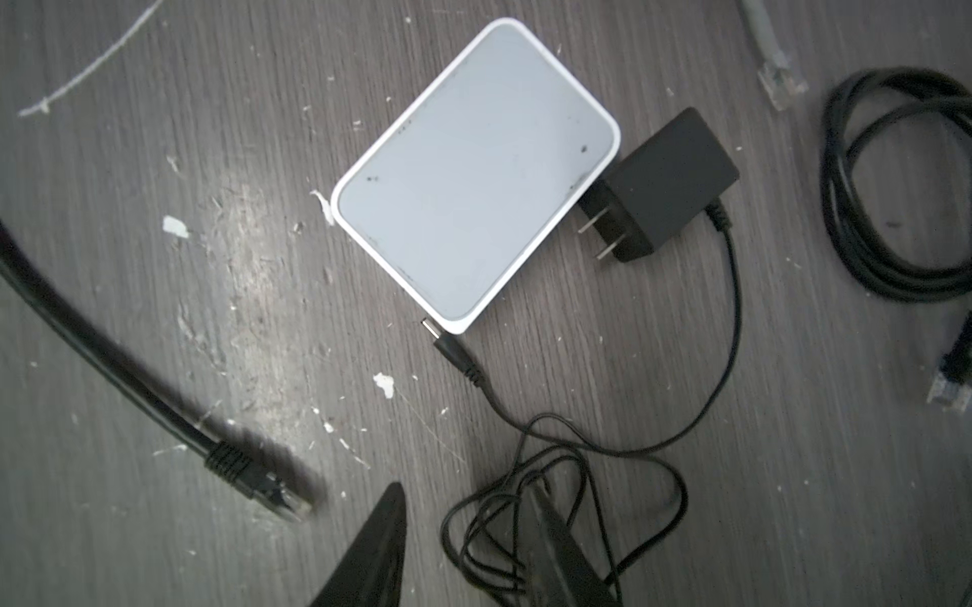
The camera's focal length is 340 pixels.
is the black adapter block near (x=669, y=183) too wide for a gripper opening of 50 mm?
No.

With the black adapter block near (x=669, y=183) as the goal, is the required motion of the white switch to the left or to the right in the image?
Right.

